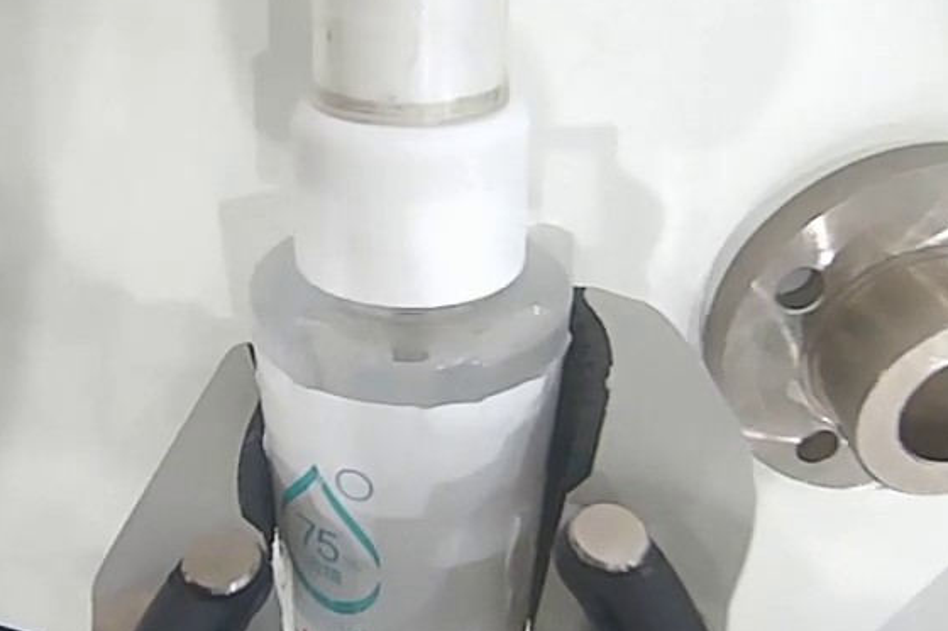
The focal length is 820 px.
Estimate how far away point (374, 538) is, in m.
0.100
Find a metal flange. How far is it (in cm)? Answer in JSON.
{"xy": [909, 323], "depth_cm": 10.0}
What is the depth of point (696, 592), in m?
0.086
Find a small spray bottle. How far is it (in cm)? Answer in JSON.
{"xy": [407, 318], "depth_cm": 9.1}
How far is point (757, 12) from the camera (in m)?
0.099
